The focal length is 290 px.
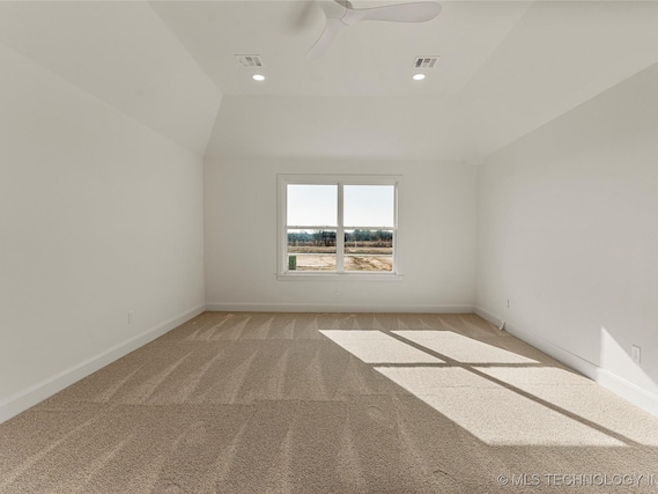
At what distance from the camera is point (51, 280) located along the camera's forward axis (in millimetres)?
2218

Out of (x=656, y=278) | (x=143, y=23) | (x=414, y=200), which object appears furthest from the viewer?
(x=414, y=200)

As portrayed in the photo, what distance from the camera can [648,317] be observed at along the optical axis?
195cm

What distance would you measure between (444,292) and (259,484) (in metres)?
3.85

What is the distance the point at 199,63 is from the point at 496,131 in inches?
138

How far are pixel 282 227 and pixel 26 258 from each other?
2.97m

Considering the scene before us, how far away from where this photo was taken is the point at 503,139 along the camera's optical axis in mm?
3626

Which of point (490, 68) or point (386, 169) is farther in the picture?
point (386, 169)

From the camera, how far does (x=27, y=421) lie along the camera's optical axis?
1910mm

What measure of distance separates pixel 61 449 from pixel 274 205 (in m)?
3.49

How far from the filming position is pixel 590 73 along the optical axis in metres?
2.23

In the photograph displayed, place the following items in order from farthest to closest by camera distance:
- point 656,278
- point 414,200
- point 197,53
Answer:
point 414,200, point 197,53, point 656,278

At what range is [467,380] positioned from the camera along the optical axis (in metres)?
2.41

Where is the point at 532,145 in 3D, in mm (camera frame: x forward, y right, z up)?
(3175, 2290, 1143)

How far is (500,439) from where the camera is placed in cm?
169

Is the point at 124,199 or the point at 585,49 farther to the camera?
the point at 124,199

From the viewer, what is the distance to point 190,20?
2.38 meters

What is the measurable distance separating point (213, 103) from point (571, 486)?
4561 millimetres

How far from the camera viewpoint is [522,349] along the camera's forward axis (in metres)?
3.03

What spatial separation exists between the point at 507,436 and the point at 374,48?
3167 mm

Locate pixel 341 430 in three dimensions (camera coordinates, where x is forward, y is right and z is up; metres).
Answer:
(1.78, 0.08, -1.13)

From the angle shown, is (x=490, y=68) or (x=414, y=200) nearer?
(x=490, y=68)

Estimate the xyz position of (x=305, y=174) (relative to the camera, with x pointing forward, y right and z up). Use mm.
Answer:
(4605, -355, 1154)
